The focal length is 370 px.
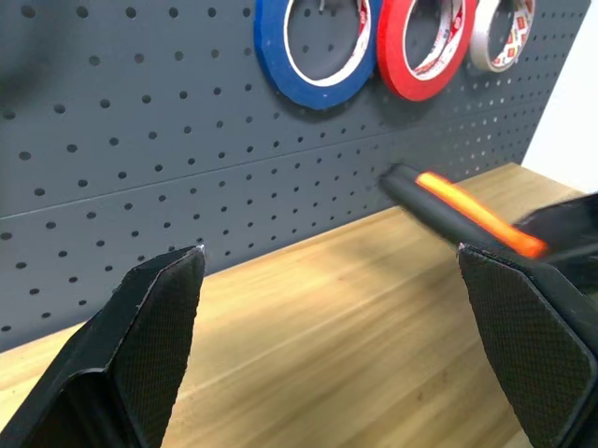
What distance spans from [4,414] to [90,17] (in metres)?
0.24

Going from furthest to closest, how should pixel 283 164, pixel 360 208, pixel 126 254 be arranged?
pixel 360 208 > pixel 283 164 > pixel 126 254

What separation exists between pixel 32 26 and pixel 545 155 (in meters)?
0.66

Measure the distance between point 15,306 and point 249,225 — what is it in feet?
0.61

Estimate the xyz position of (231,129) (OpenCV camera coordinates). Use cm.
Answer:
(-5.0, -7.2, 27.8)

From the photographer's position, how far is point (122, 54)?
0.21 metres

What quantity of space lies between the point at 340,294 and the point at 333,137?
0.472 feet

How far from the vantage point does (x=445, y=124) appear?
16.64 inches

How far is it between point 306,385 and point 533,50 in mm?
482

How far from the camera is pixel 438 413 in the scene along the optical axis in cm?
23.7

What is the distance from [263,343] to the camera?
0.919 feet

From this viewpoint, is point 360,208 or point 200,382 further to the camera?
point 360,208

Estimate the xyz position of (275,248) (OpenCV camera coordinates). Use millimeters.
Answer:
(-23, 25, 373)

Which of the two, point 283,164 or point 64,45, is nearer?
point 64,45

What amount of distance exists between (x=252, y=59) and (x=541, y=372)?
9.95 inches

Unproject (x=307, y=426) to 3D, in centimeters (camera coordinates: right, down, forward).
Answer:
(0.7, 12.8, 22.8)

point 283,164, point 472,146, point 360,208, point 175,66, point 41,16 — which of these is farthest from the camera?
point 472,146

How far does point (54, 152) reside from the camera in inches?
8.73

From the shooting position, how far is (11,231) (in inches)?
9.11

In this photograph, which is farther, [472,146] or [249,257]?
[472,146]

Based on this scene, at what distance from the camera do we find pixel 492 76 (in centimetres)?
42.6

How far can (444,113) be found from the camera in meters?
0.41

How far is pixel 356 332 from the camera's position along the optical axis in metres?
0.29
